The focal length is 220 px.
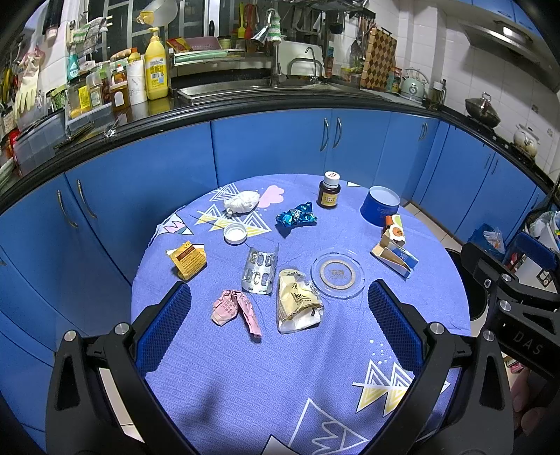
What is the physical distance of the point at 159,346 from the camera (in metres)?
0.070

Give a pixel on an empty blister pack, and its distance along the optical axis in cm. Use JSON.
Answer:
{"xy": [261, 270], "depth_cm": 30.6}

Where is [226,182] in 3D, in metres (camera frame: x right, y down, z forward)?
(-0.139, -0.115, 0.555)

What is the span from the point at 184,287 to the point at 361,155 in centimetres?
84.3

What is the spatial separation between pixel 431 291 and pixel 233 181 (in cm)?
52.3

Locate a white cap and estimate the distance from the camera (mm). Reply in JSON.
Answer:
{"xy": [235, 233], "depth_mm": 361}

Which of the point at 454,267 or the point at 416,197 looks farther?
the point at 416,197

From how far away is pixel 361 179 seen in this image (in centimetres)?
88.8

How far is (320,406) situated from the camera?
172mm

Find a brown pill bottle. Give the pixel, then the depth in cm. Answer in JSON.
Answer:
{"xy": [329, 194], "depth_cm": 41.2}

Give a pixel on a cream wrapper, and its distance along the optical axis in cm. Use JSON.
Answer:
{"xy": [296, 301], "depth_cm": 25.1}

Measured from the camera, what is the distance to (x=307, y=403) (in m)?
0.176

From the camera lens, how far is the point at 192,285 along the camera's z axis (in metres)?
0.287

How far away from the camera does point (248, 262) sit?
0.314m

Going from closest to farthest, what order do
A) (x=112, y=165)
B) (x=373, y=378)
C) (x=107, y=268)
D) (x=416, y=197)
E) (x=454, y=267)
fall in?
(x=373, y=378)
(x=454, y=267)
(x=112, y=165)
(x=107, y=268)
(x=416, y=197)

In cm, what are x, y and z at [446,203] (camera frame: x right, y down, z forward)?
(120.1, -15.7, 120.5)

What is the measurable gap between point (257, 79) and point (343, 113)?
1.760 feet

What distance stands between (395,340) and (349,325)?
20.0 cm

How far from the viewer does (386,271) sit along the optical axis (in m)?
0.319

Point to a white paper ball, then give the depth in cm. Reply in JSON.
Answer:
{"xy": [242, 203], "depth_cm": 39.2}

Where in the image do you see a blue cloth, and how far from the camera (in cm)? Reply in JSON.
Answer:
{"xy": [287, 378], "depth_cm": 20.0}

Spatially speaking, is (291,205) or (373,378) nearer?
(373,378)

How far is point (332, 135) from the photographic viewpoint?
0.646m
